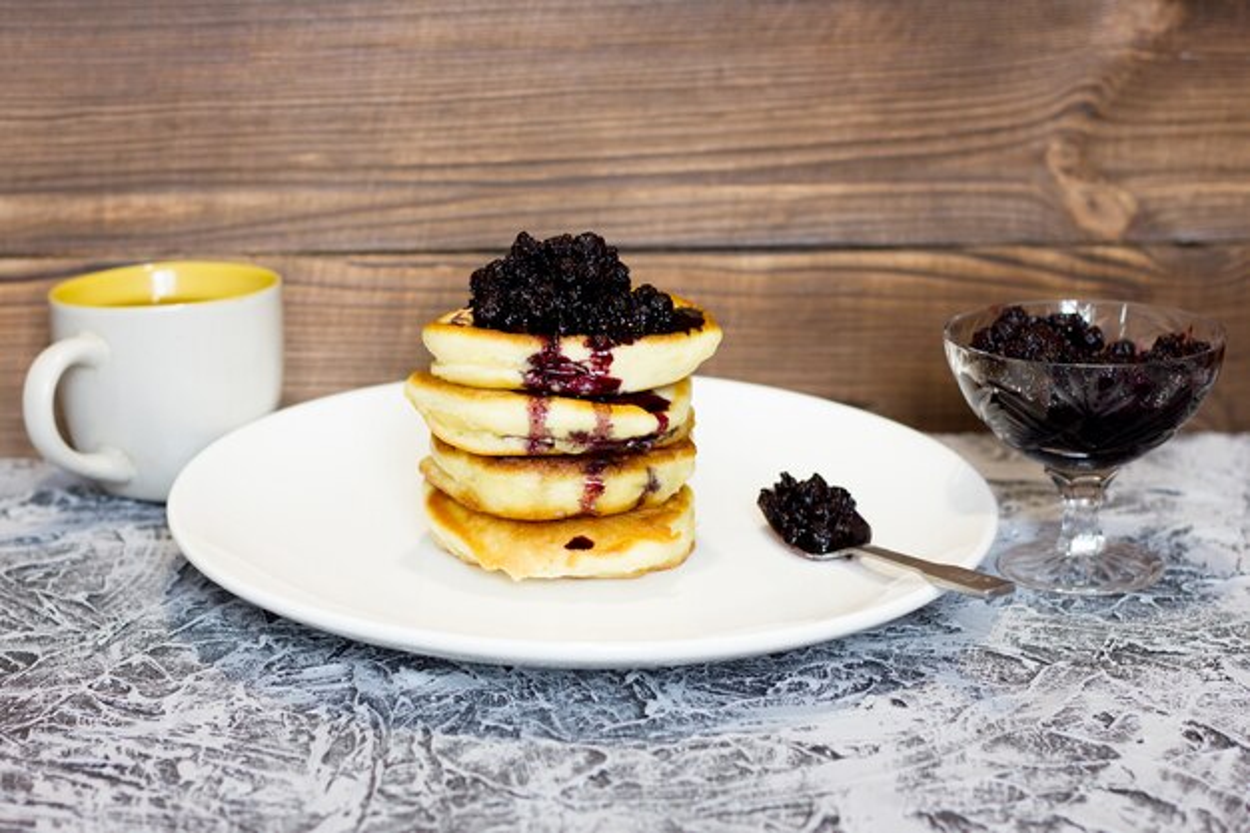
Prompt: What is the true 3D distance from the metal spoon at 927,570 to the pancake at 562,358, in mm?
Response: Looks like 134 millimeters.

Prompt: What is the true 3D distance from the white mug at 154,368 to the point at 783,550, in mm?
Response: Looks like 243 millimeters.

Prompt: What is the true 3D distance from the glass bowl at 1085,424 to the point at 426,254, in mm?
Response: Looks like 304 millimeters.

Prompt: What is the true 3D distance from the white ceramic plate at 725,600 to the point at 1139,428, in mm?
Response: Looks like 152 millimeters.

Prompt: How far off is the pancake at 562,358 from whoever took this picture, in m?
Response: The camera is 0.705 meters from the pancake at 562,358.

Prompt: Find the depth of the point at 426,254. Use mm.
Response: The camera is 907 millimeters from the point at 426,254.

